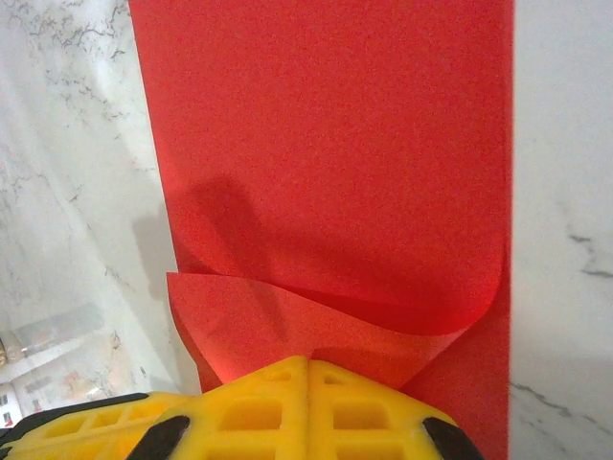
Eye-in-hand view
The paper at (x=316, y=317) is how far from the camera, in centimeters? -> Around 8.8 centimeters
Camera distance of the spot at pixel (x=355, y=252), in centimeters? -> Around 7.7 centimeters
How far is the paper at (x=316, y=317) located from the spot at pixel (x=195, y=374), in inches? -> Around 2.8 inches
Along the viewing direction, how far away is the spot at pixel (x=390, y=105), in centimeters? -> Around 6.6 centimeters
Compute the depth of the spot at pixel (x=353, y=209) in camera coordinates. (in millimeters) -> Around 75 millimeters
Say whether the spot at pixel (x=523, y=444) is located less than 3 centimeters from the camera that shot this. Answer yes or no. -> No
